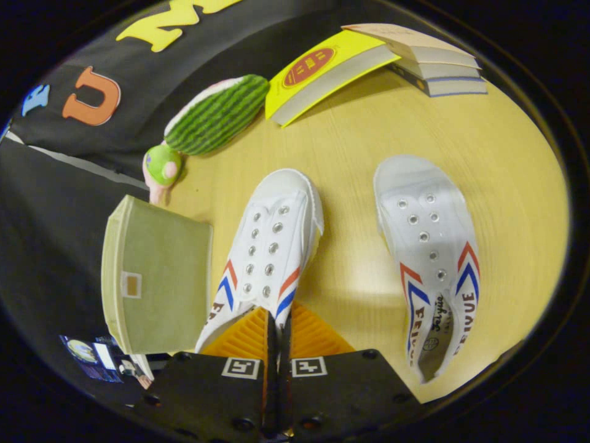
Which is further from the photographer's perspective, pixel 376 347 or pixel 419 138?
pixel 419 138

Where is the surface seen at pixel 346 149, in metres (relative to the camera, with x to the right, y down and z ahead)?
(0.073, -0.114, 0.253)

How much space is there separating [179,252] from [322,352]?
27.6 centimetres

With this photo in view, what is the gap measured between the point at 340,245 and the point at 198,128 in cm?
37.0

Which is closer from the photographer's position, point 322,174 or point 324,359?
point 324,359

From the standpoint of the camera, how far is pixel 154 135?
55.7 cm

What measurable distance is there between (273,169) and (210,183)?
0.169 metres

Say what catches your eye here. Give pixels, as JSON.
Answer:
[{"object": "wooden table", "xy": [506, 166]}]

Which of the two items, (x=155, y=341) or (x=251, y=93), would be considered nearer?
(x=155, y=341)

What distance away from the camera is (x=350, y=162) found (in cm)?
24.4

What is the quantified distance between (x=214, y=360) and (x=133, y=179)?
3.742ft

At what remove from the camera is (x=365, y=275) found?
191 mm

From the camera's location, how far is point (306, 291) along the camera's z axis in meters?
0.215

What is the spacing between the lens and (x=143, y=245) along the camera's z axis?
21.5 cm

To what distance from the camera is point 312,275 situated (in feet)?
0.719

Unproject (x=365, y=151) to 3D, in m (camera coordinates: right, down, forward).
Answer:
(0.096, -0.107, 0.237)

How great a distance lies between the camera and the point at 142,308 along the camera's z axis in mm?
184

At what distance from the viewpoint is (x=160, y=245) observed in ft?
0.790
